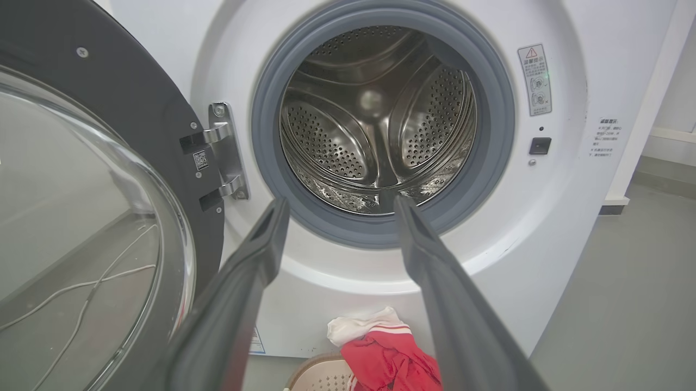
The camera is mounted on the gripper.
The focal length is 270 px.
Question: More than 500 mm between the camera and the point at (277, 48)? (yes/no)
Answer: no

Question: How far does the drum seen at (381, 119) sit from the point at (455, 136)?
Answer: roughly 208 mm

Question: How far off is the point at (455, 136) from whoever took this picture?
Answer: roughly 726 mm

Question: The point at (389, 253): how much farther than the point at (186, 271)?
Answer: roughly 200 mm

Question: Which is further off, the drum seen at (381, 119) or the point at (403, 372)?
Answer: the drum seen at (381, 119)

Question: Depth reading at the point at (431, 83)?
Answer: roughly 683 mm

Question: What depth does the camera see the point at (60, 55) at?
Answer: roughly 190 mm

